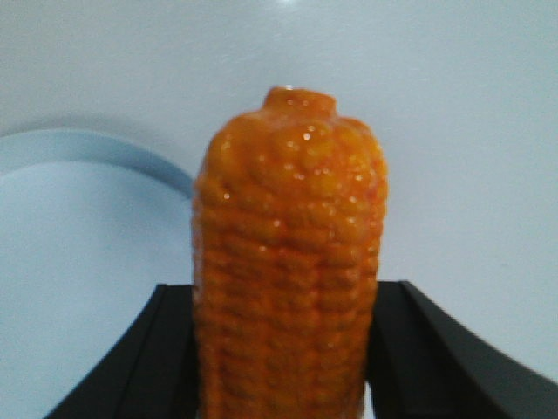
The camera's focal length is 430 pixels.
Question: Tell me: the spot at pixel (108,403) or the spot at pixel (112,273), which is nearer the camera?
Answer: The spot at pixel (108,403).

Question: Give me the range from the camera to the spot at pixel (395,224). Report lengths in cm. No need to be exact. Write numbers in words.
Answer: Twenty-three centimetres.

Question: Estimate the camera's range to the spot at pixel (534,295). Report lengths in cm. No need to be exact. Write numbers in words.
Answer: Twenty-three centimetres.

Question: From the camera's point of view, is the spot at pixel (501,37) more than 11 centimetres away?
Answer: Yes.

